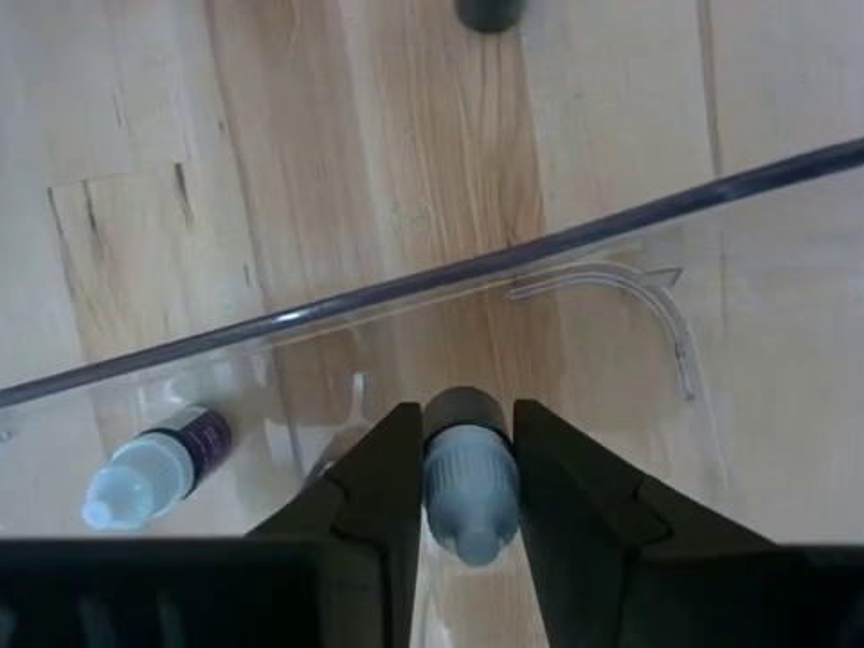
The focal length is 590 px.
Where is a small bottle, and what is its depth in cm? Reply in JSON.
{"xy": [161, 465], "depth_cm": 12.8}
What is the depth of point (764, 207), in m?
0.151
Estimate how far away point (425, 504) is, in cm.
9.5
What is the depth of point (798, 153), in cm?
14.9
